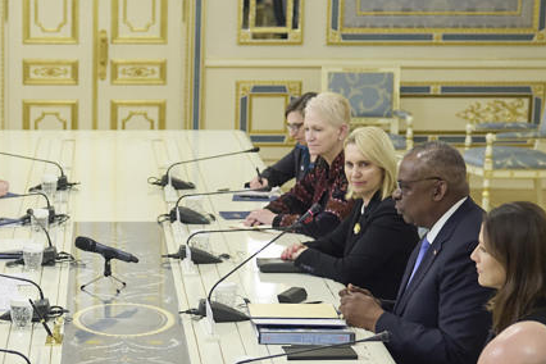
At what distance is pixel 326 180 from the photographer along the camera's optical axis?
5750 millimetres

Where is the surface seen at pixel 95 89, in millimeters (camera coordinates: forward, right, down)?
(9658, -1243, -654)

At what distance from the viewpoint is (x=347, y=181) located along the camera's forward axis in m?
5.40

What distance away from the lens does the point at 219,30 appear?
964 cm

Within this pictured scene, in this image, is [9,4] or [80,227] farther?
[9,4]

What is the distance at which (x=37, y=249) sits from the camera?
15.3ft

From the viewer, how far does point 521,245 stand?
334 cm

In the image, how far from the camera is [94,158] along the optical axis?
710 centimetres

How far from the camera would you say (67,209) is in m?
5.78

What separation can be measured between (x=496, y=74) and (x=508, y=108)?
0.25 meters

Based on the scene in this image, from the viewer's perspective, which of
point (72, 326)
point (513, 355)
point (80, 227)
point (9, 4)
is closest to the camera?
point (513, 355)

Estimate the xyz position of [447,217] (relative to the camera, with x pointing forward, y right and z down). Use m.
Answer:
(4.08, 0.51, 0.10)

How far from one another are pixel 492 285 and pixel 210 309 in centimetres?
89

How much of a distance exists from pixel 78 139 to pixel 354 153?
3228mm

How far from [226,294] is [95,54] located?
18.6 feet

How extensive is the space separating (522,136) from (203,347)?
5.75m

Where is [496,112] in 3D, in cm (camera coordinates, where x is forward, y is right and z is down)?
(995, 156, -49)

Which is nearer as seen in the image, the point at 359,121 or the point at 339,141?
the point at 339,141

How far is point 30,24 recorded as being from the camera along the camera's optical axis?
374 inches

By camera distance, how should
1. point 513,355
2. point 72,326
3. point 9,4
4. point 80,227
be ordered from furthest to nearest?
point 9,4 > point 80,227 > point 72,326 > point 513,355

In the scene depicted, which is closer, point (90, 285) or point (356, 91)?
point (90, 285)

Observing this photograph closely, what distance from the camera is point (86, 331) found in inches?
156

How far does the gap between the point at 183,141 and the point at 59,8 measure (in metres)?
2.26
